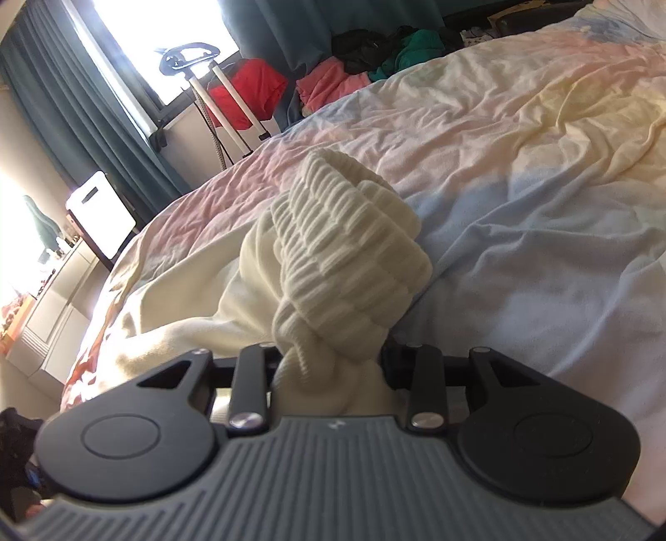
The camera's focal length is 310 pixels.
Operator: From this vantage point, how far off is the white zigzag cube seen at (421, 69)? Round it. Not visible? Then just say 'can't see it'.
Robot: can't see it
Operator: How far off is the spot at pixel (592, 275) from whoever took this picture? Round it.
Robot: about 14 cm
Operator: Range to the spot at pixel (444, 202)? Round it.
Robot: about 26 cm
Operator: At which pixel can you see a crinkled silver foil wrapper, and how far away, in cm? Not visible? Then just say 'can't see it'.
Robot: can't see it
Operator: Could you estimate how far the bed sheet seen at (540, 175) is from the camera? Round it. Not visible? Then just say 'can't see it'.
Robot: about 22 cm
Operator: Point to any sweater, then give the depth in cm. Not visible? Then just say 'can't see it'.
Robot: (175, 291), 25 cm
